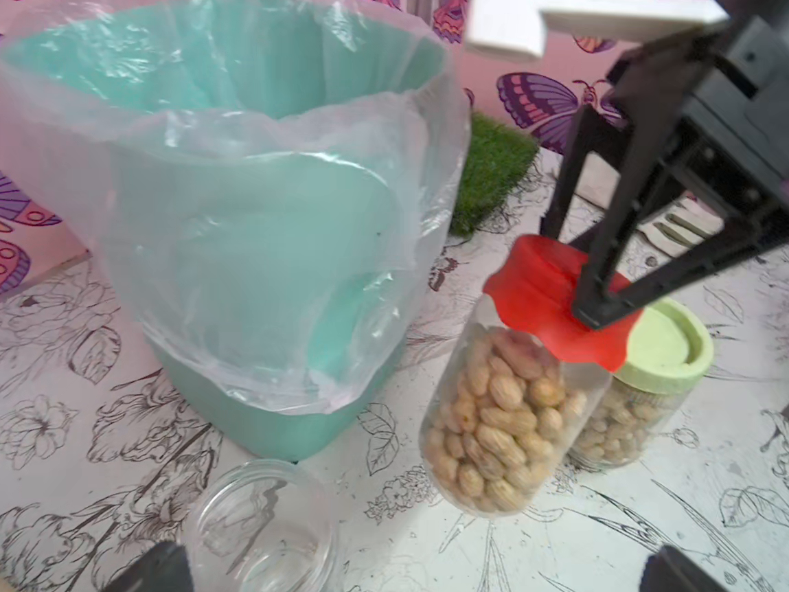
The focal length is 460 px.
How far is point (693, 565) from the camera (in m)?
0.082
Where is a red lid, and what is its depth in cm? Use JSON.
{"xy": [533, 286], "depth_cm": 20.2}
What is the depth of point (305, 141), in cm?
17.6
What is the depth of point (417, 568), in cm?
33.1
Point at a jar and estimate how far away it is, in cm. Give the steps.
Location: (670, 346)
Endpoints: (609, 467), (690, 311)
Size in pixels = sqrt((690 - 609)^2 + (467 - 311)^2) = 176 px
Real size: about 12.8 cm
Depth = focal length * real size / size in pixels = 460 * 12.8 / 176 = 33.5 cm
